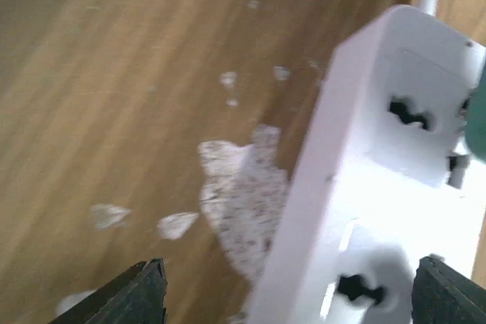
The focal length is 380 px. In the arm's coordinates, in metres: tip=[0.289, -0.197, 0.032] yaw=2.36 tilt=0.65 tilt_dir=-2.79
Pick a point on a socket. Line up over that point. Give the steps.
Socket: at (373, 206)
Where the gripper would land: (288, 283)
Gap right in the picture ≈ 0.021 m
Gap up in the picture ≈ 0.020 m
Picture right, in the arm's axes = (cos(yaw), sin(yaw)) = (cos(2.36), sin(2.36)) = (-0.710, 0.704)
Picture up, in the arm's axes = (-sin(yaw), cos(yaw)) = (-0.704, -0.710)
Move = gap right × picture right + gap up × picture up = 0.021 × (-0.710, 0.704) + 0.020 × (-0.704, -0.710) = (-0.029, 0.001) m
Goal = tip + move = (0.289, -0.197) + (-0.029, 0.001) = (0.260, -0.196) m
Distance to move = √((-0.029)² + 0.001²) = 0.029 m
Lined up before moving (within 0.02 m)? 0.029 ≥ 0.02, so no
